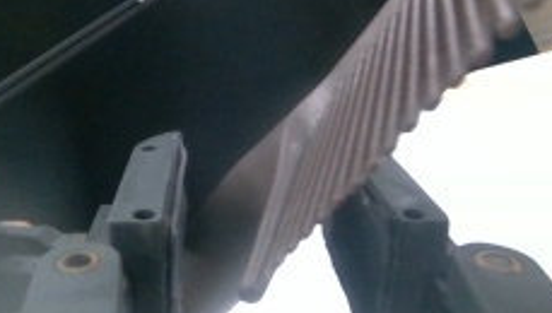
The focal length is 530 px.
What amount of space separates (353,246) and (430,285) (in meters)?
0.015

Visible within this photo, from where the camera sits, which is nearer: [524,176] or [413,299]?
[413,299]

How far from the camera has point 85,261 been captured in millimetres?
71

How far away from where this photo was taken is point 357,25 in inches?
58.16

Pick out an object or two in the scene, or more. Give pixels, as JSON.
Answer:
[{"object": "comb", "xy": [372, 99]}]

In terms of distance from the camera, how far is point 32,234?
7.50 inches

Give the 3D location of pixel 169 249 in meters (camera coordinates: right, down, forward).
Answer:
(-0.016, 0.014, 0.077)

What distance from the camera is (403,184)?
8.3 cm

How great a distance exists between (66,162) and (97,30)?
0.329 metres

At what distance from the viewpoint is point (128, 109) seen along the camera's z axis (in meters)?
1.267

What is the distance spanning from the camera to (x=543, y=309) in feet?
0.205

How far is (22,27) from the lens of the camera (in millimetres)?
1153

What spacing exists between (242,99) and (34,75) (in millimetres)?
547

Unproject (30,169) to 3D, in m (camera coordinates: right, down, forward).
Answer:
(-0.561, 0.031, 1.136)

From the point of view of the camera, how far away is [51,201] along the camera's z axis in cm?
116.0

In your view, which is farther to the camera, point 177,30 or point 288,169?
point 177,30

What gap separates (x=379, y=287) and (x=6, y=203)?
120.5cm

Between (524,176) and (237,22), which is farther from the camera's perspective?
(237,22)
